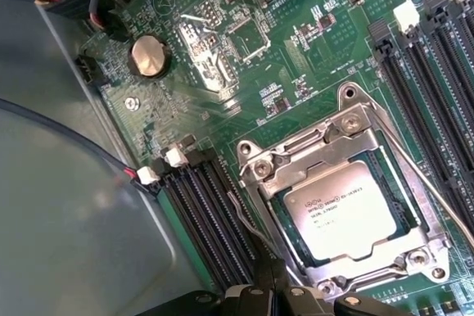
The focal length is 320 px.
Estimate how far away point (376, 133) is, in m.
0.144
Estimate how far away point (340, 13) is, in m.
0.142
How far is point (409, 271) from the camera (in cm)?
15.2
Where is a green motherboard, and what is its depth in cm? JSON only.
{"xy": [303, 57], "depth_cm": 15.0}
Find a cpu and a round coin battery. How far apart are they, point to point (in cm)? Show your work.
Cpu: pixel (345, 209), depth ≈ 15.2 cm
Round coin battery: pixel (148, 56), depth ≈ 16.8 cm
Offset across the image ≈ 12.6 cm
Depth offset = 16.8 − 15.2 = 1.6 cm
Straight-line distance = √(offset across the image² + depth offset²) = √(12.6² + 1.6²) = 12.7 cm
